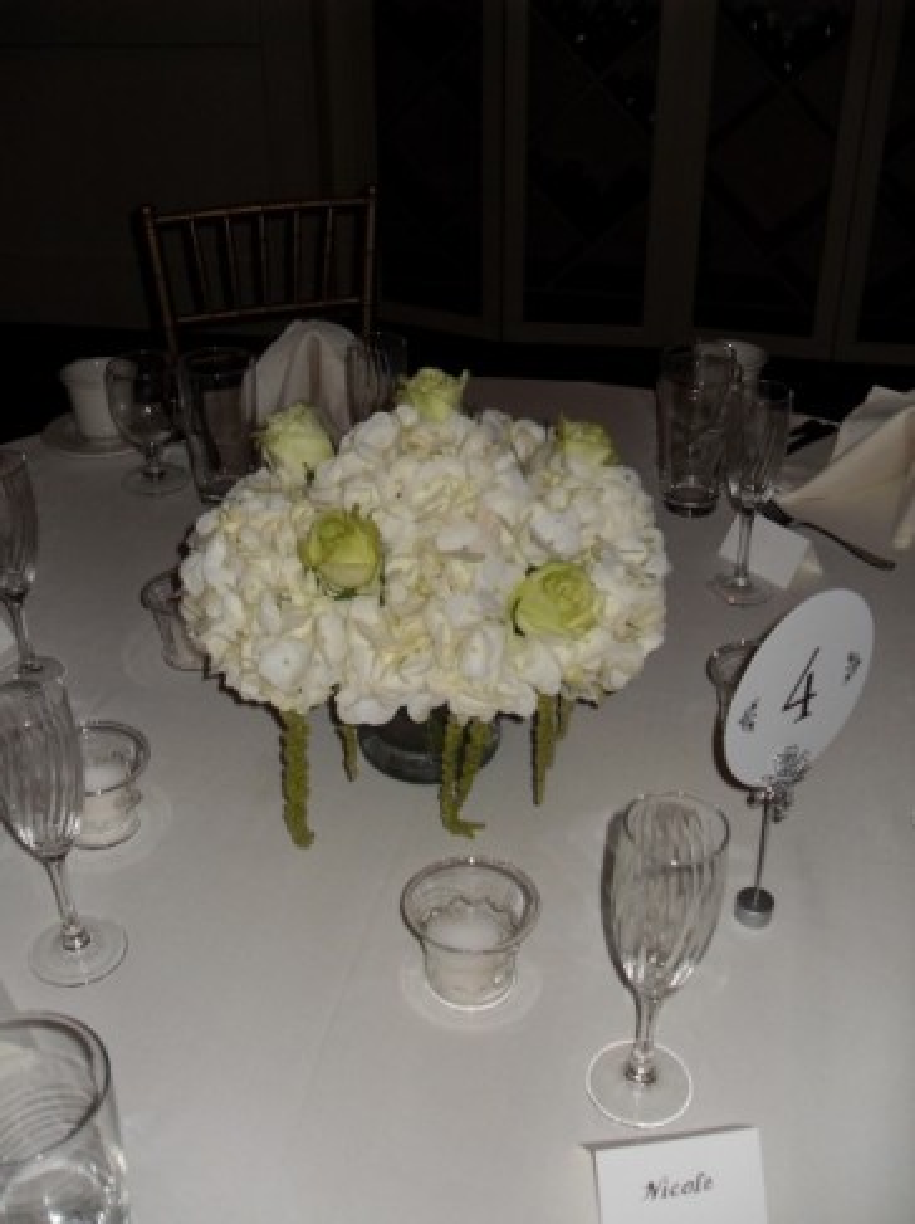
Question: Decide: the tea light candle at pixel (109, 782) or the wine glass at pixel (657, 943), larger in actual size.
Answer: wine glass

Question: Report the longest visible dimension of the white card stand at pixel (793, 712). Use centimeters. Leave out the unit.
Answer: 20.4

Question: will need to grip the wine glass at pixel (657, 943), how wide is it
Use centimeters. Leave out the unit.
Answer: 5.2

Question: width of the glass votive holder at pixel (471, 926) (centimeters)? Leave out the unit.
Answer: 7.5

